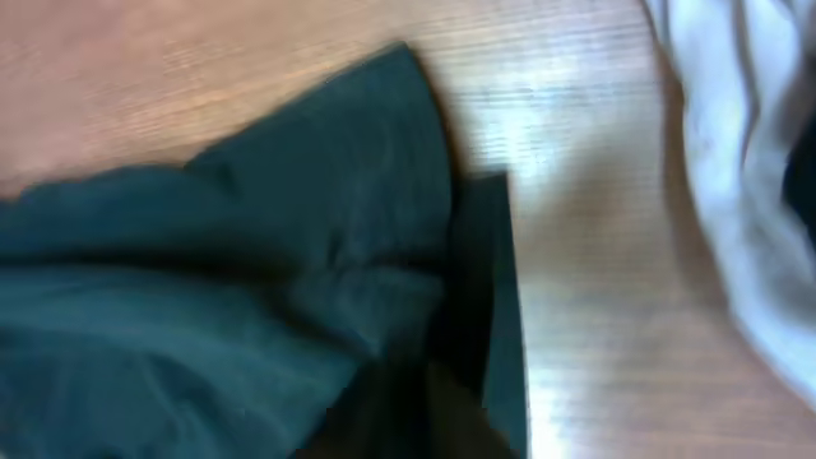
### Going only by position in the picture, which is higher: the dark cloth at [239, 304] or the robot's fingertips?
The dark cloth at [239, 304]

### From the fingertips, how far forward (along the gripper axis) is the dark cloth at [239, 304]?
About 5.3 inches

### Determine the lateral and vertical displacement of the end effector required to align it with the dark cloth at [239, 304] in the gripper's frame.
4.0 inches left, 2.9 inches down

